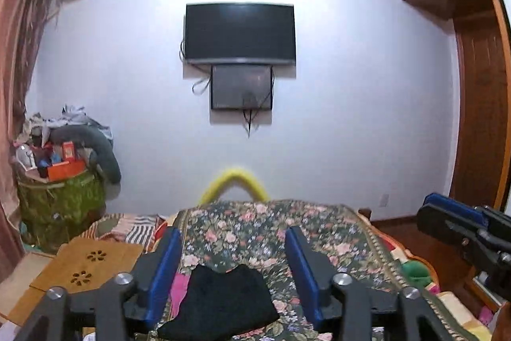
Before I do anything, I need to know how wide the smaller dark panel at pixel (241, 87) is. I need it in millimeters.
About 387 mm.
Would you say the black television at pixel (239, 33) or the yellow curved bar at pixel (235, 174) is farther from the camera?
The yellow curved bar sits farther back.
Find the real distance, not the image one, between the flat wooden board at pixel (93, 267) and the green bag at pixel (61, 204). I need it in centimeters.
They're about 84.1 cm apart.
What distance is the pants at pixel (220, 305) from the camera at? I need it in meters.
It's 0.496 m away.
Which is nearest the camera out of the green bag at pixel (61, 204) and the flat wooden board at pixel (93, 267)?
The flat wooden board is nearer the lens.
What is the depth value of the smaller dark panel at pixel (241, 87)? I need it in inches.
The depth is 58.4 in.
